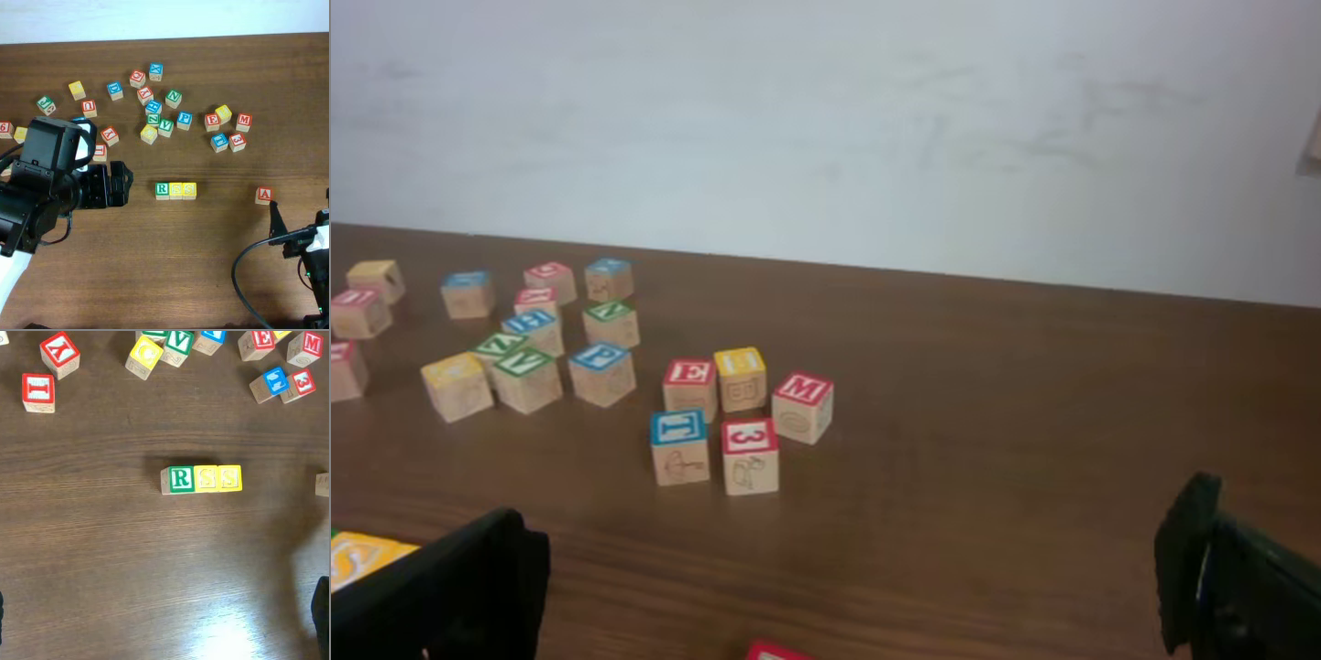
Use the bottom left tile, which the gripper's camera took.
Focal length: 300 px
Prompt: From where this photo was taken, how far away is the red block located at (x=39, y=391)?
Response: Looking through the camera, the red block located at (x=39, y=391) is about 294 mm away.

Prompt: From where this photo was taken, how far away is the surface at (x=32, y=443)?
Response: Looking through the camera, the surface at (x=32, y=443) is about 318 mm away.

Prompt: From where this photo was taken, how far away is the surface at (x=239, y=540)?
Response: Looking through the camera, the surface at (x=239, y=540) is about 390 mm away.

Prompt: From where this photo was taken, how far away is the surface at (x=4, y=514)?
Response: Looking through the camera, the surface at (x=4, y=514) is about 305 mm away.

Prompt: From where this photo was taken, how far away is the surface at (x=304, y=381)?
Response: Looking through the camera, the surface at (x=304, y=381) is about 399 mm away.

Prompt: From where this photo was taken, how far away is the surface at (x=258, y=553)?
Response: Looking through the camera, the surface at (x=258, y=553) is about 398 mm away.

